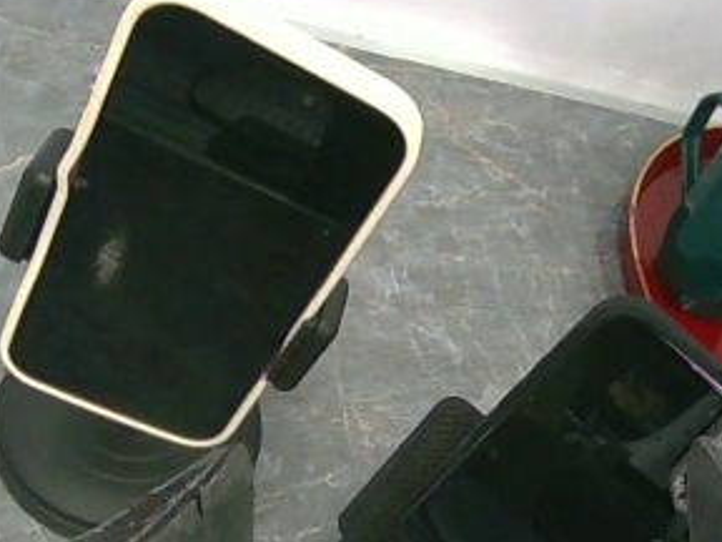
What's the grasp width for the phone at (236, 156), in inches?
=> 3.0
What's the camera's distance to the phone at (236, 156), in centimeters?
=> 24.6
